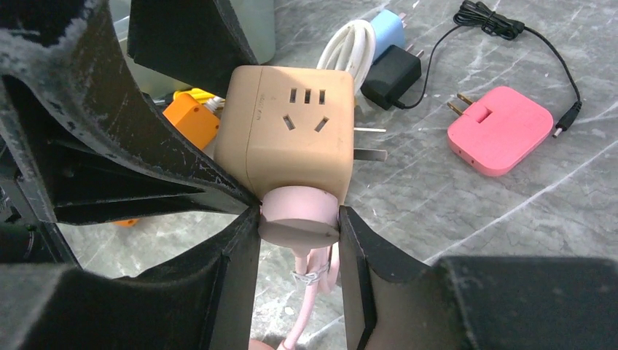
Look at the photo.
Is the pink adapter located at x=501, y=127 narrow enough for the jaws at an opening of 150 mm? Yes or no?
Yes
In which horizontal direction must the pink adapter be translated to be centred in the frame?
Left
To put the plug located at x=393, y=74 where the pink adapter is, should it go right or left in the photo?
Right
